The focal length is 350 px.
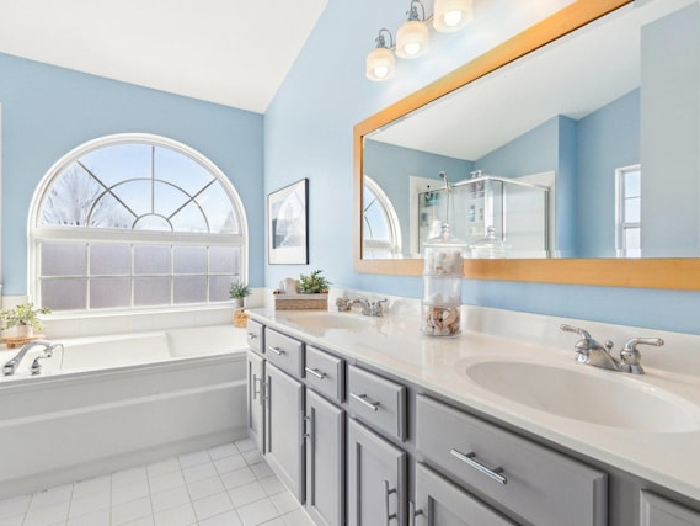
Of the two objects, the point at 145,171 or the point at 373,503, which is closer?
the point at 373,503

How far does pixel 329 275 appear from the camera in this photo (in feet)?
8.13

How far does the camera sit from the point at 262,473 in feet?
6.64

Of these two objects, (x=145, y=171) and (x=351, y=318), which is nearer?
(x=351, y=318)

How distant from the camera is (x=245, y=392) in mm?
2381

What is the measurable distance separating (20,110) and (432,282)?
10.5 ft

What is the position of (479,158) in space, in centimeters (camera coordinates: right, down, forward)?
(51, -41, 140)

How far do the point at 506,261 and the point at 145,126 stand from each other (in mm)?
3138

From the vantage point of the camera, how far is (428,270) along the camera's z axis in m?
1.40

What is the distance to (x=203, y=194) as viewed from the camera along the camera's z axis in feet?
11.1

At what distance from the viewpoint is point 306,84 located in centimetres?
276

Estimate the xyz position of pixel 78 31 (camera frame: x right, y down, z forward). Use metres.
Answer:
(-1.86, -1.59, 2.48)

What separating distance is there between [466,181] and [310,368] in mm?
985

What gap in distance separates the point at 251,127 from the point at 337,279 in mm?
2094

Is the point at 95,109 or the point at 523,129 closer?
the point at 523,129

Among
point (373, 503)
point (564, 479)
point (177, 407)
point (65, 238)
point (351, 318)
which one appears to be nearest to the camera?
point (564, 479)

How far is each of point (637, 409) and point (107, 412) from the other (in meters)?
2.44

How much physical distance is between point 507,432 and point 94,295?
3386 mm

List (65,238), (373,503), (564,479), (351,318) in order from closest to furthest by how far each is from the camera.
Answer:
(564,479)
(373,503)
(351,318)
(65,238)

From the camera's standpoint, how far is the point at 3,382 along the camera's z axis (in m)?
1.81

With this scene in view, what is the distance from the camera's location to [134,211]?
313 centimetres

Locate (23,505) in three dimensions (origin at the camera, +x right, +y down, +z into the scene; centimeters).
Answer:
(-160, 119, 178)

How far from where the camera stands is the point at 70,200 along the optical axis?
2.91m
